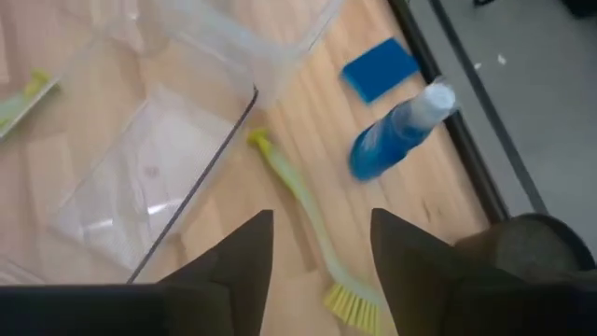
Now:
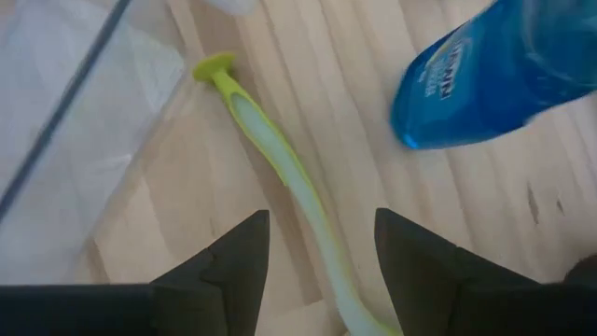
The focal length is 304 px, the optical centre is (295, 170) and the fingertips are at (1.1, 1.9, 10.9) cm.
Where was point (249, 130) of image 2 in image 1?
[275, 169]
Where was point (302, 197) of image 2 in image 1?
[307, 207]
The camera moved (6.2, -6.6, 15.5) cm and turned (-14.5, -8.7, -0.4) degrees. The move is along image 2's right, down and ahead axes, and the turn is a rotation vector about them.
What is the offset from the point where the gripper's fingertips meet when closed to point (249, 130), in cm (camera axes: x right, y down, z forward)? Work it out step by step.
Same point in image 1: (275, 169)
Lens distortion: small
Without the rotation = (275, 169) rotated by (14.5, 8.7, 0.4) degrees = (322, 90)
Shift in x = 322 − 249 = 73 px
Pixels from centre = 322 − 295 = 27 px
Depth = (focal length × move right − pixels from centre × move ahead) / shift = (304 × 6.2 − 27 × 15.5) / 73 = (1884.8 − 418.5) / 73 = 1466.3 / 73 = 20.1 cm
Right of the camera = (x − centre x) × depth / focal length = (249 − 295) × 20.1 / 304 = -3.0 cm
Down from the camera = (y − centre y) × depth / focal length = (130 − 170) × 20.1 / 304 = -2.6 cm
From the fingertips = (right, down, depth) − fingertips = (-3.0, -2.6, 20.1) − (1.1, 1.9, 10.9) = (-4.1, -4.5, 9.2) cm
Between the fingers? no
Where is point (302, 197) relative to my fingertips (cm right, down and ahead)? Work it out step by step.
Same point in image 1: (307, 207)
Lens distortion: small
Without the rotation = (307, 207) rotated by (14.5, 8.7, 0.4) degrees = (354, 130)
Shift in y = 130 − 197 = -67 px
Pixels from centre = 130 − 170 = -40 px
Depth = (focal length × move down − pixels from centre × move ahead) / shift = (304 × (-6.6) − (-40) × 15.5) / (-67) = (-2006.4 − (-620)) / (-67) = -1386.4 / (-67) = 20.7 cm
Right of the camera = (x − centre x) × depth / focal length = (302 − 295) × 20.7 / 304 = 0.5 cm
Down from the camera = (y − centre y) × depth / focal length = (197 − 170) × 20.7 / 304 = 1.8 cm
From the fingertips = (right, down, depth) − fingertips = (0.5, 1.8, 20.7) − (1.1, 1.9, 10.9) = (-0.6, -0.1, 9.8) cm
Between the fingers? no
